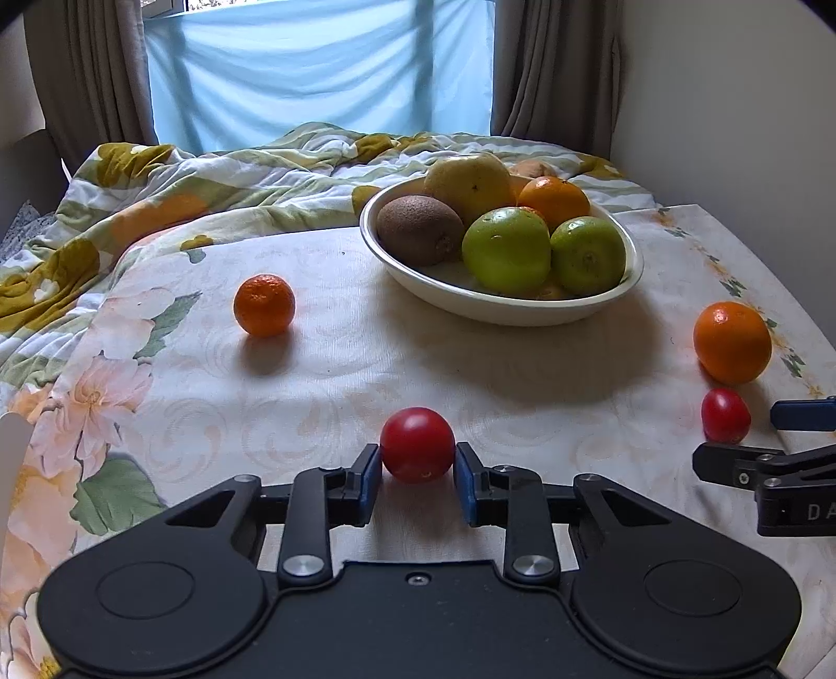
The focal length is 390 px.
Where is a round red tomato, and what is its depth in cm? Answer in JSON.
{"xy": [418, 444], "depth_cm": 13.9}
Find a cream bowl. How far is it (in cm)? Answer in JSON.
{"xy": [523, 314], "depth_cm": 19.5}
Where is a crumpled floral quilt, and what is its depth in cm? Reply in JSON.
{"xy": [157, 199], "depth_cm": 64.9}
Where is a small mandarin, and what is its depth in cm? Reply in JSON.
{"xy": [264, 304], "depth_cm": 20.2}
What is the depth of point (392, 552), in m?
0.140
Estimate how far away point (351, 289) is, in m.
0.252
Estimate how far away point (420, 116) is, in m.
1.272
